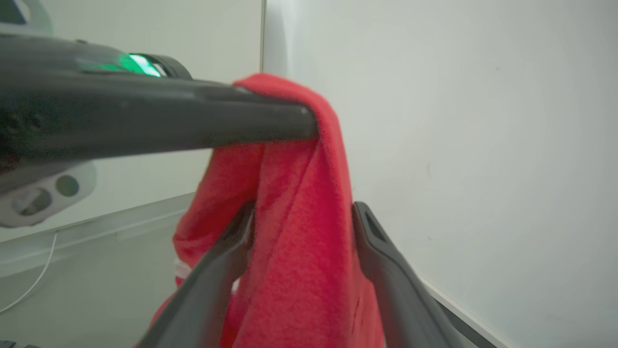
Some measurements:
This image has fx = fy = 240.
(1) how about the spot at (363, 135), is it farther than 41 centimeters from the camera
Answer yes or no.
Solution: yes
(2) How far is the spot at (423, 225) from the spot at (454, 256), in cm?
Solution: 10.4
(3) How far would I have to move to get from the spot at (113, 189) to the spot at (326, 57) in a straight line, in cm?
Solution: 94.1
(4) What distance separates the spot at (454, 256) from the camera, in cm?
Solution: 58.5
(5) By how much does the camera's distance to the spot at (57, 242) exceed its distance to the spot at (484, 257), in cm?
Solution: 15.7
(6) How far apart are the spot at (57, 242) and the spot at (484, 257) in real space, point to point, in cm?
Solution: 118.4
